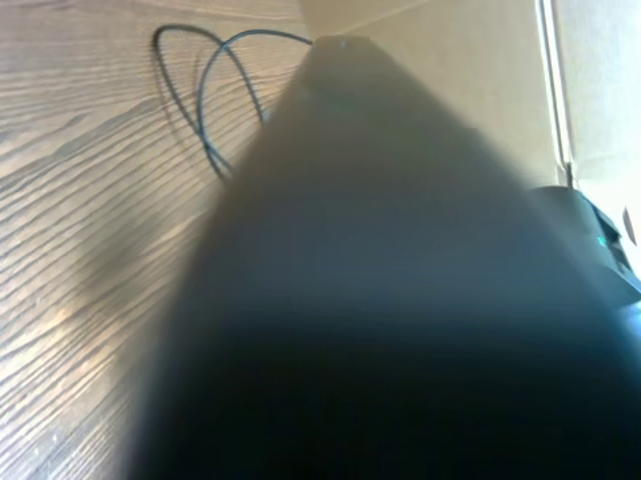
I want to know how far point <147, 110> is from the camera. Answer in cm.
~40.8 centimetres
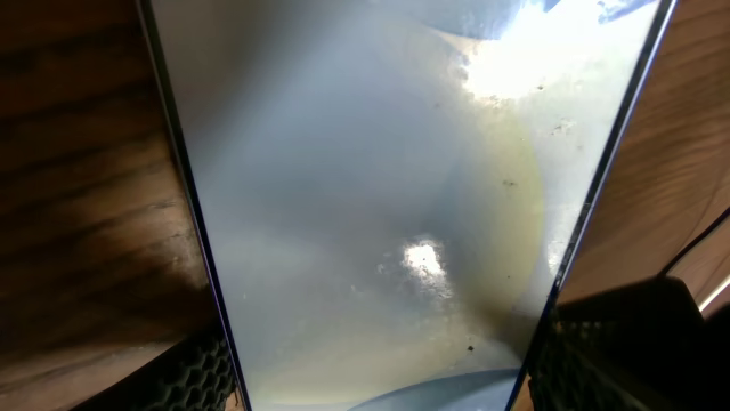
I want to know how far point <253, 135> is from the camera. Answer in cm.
~6.3 centimetres
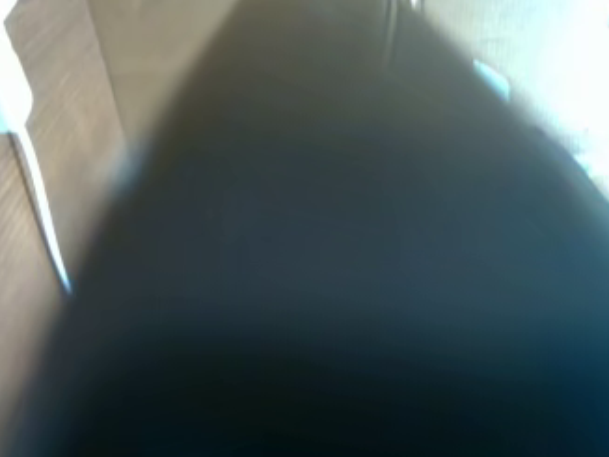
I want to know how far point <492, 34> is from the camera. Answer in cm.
~85.3 centimetres
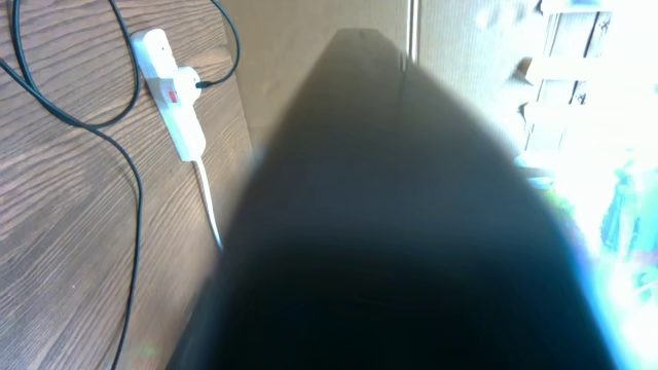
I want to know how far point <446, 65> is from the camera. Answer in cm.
~79.2 centimetres
